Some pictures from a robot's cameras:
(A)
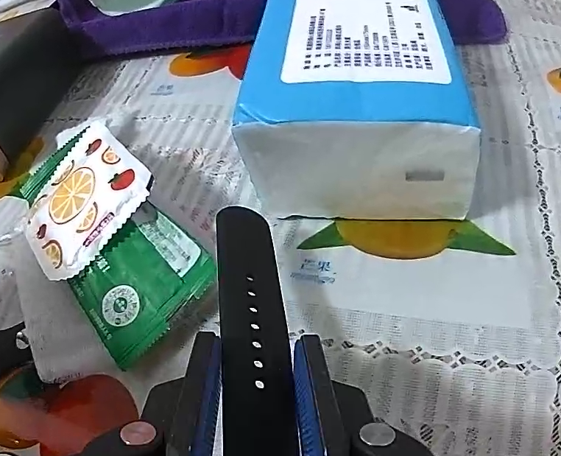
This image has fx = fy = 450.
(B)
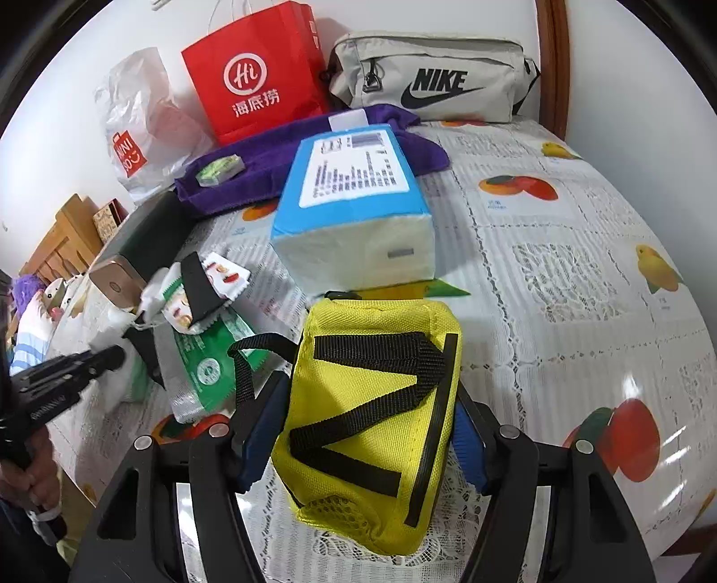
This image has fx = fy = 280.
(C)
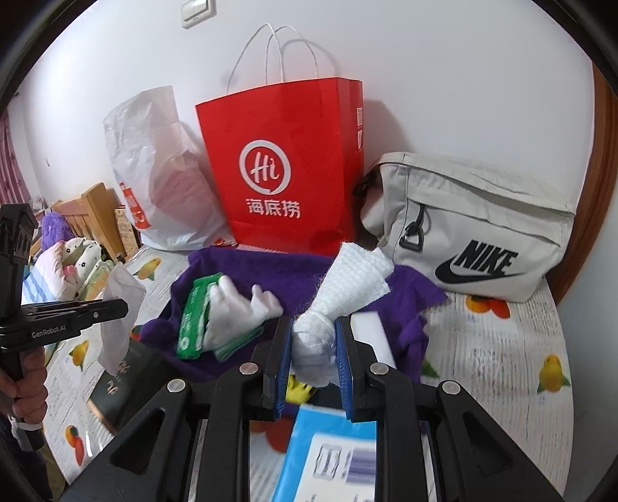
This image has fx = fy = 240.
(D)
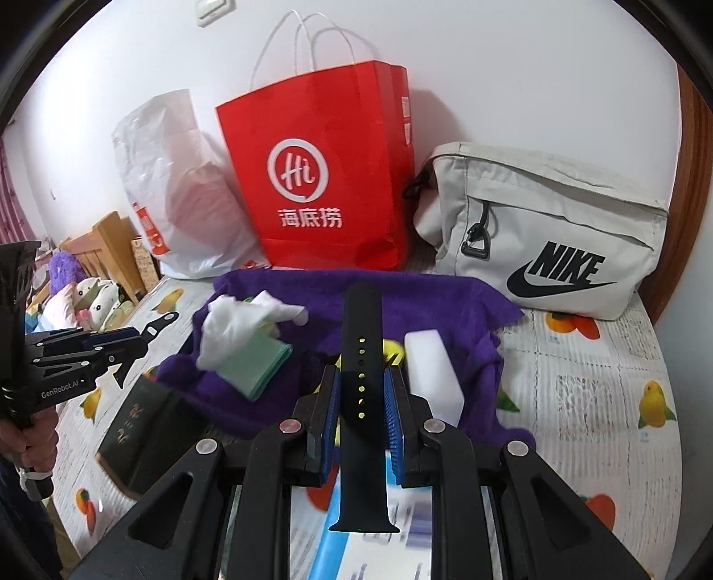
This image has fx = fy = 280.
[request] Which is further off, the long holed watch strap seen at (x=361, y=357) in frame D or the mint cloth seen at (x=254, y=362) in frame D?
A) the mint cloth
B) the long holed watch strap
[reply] A
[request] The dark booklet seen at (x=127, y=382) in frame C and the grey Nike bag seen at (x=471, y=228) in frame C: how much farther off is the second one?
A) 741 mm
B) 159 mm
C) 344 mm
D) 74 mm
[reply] D
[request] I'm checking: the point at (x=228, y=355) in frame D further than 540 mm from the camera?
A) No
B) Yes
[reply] A
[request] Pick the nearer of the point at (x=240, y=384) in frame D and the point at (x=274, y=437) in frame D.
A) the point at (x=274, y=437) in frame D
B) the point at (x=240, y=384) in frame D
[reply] A
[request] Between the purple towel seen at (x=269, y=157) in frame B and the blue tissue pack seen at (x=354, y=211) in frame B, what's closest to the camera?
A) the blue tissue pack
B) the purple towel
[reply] A
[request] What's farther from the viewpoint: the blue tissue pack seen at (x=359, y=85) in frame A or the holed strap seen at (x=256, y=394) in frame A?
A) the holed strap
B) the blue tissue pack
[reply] B
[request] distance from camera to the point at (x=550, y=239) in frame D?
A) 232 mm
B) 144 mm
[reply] A
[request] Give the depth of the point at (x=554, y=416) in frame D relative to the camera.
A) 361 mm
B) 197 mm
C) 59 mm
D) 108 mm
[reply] B
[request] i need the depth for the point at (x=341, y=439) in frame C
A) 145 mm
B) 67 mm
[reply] A
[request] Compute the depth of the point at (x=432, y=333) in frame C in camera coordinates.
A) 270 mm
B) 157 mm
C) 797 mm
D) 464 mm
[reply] A
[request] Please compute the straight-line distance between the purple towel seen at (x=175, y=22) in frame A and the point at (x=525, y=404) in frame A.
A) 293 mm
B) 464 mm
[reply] A
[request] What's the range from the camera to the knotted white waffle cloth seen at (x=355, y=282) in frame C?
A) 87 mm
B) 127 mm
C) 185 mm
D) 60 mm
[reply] B
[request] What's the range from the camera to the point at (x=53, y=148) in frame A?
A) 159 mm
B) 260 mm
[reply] B
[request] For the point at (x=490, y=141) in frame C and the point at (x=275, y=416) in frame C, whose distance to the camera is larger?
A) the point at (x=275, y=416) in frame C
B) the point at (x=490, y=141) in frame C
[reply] B
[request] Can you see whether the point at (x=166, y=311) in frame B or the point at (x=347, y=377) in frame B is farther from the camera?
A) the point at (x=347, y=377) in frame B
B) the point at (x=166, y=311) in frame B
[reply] B
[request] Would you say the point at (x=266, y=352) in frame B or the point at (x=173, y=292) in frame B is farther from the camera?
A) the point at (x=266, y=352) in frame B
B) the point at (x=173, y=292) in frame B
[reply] B
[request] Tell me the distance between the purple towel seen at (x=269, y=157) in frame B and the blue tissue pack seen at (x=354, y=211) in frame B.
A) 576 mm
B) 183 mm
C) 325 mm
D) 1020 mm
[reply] C
